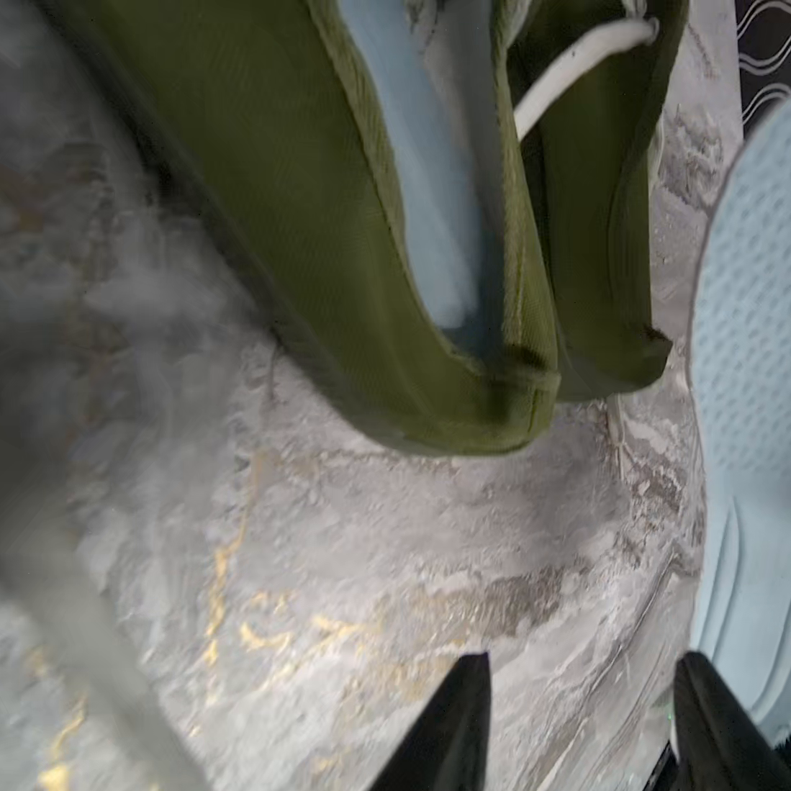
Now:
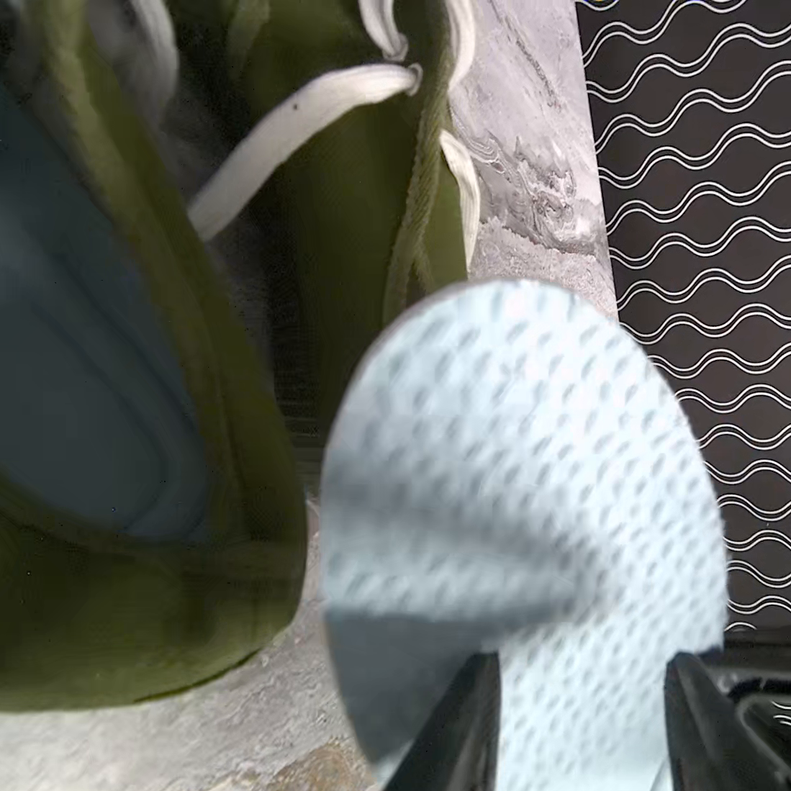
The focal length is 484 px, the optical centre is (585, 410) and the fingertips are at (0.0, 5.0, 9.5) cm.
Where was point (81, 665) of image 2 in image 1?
[435, 414]
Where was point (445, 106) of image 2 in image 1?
[675, 50]
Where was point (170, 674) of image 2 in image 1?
[484, 438]
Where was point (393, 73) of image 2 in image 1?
[638, 27]
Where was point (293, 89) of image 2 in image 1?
[572, 41]
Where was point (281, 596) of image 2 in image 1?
[548, 403]
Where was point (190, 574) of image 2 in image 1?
[493, 381]
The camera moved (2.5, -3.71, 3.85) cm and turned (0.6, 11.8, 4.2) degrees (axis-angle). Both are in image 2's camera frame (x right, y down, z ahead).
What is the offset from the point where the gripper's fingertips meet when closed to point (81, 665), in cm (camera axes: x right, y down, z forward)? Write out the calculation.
Match in image 1: (435, 414)
Lens distortion: small
Without the rotation = (435, 414) rotated by (-0.6, -11.8, -4.2) degrees = (318, 436)
Parallax in x = 318 - 81 = 237 px
Pixels from centre = 318 - 585 = -267 px
Depth = (focal length * move right - pixels from centre * move ahead) / parallax = (484 * 2.5 - (-267) * 3.85) / 237 = (1210 - (-1027.95)) / 237 = 2237.95 / 237 = 9.4 cm
Right of the camera ~ -9.7 cm
Down from the camera ~ 4.7 cm
Offset = (right, down, depth) - fingertips = (-9.7, 4.7, 9.4) - (0.0, 5.0, 9.5) = (-9.7, -0.3, -0.1) cm
Between the fingers? no
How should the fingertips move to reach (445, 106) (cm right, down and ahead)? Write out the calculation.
Match in image 1: (675, 50)
Lens distortion: small
Without the rotation = (675, 50) rotated by (-0.6, -11.8, -4.2) degrees = (548, 60)
Parallax in x = 548 - 445 = 103 px
Pixels from centre = 548 - 585 = -37 px
Depth = (focal length * move right - pixels from centre * move ahead) / parallax = (484 * 2.5 - (-37) * 3.85) / 103 = (1210 - (-142.45)) / 103 = 1352.45 / 103 = 13.1 cm
Right of the camera ~ -3.8 cm
Down from the camera ~ -7.7 cm
Offset = (right, down, depth) - fingertips = (-3.8, -7.7, 13.1) - (0.0, 5.0, 9.5) = (-3.8, -12.7, 3.6) cm
Between the fingers? no
